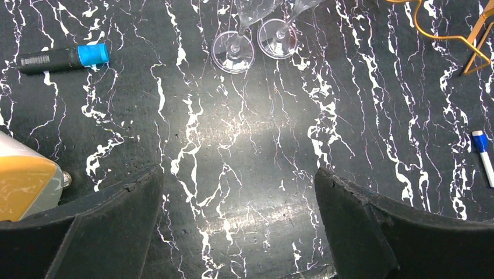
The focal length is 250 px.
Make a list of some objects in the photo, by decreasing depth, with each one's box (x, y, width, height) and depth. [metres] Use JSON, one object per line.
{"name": "white and blue marker", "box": [472, 131, 22, 57], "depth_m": 0.455}
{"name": "clear wine glass", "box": [257, 0, 67, 59], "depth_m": 0.404}
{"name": "clear wine glass", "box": [211, 0, 72, 74], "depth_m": 0.385}
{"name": "black and blue marker", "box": [17, 43, 92, 31], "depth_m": 0.325}

